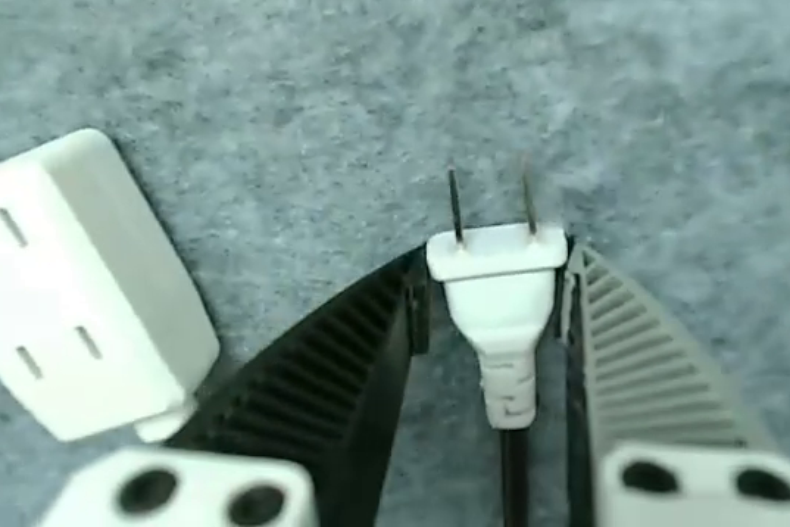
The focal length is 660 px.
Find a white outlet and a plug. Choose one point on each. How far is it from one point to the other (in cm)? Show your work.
White outlet: pixel (81, 289), depth: about 10.7 cm
Plug: pixel (499, 298), depth: about 11.7 cm
Gap across the image: about 6.8 cm
Depth gap = 11.7 - 10.7 = 1.0 cm
Total distance = sqrt(gap across the image^2 + depth gap^2) = sqrt(6.8^2 + 1.0^2) = 6.9 cm
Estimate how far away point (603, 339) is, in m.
0.099
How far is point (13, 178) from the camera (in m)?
0.103
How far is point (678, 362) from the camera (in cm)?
9.3
